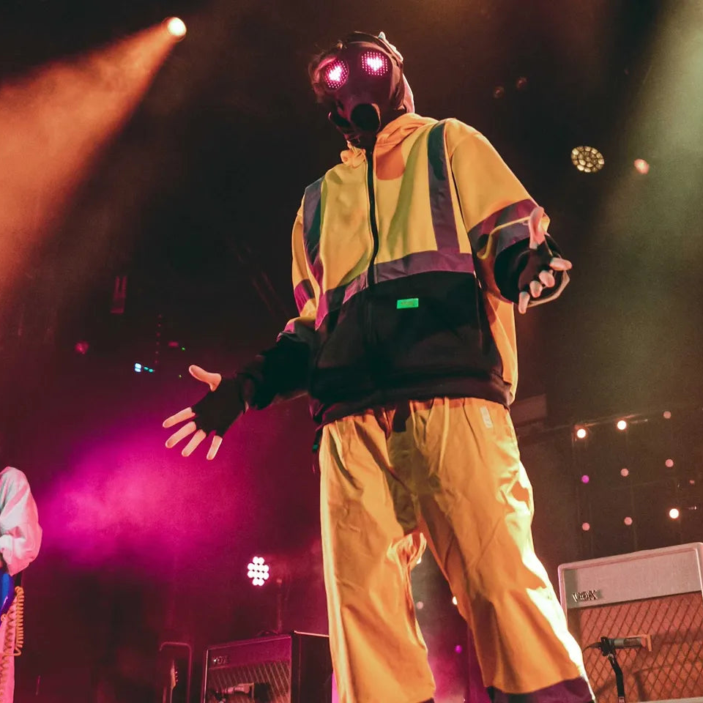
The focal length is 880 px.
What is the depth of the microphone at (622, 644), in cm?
402.0
